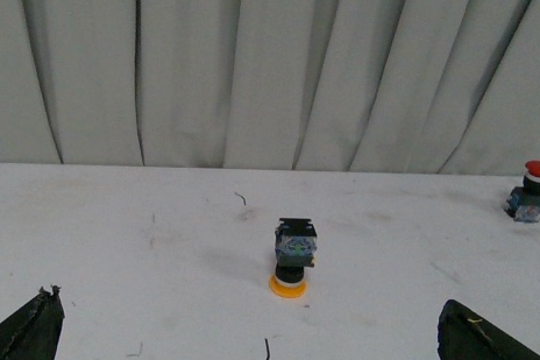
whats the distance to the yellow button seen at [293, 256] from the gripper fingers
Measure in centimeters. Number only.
35.3
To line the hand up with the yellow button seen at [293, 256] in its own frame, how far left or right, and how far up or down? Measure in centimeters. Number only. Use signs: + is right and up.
7.9, -20.1
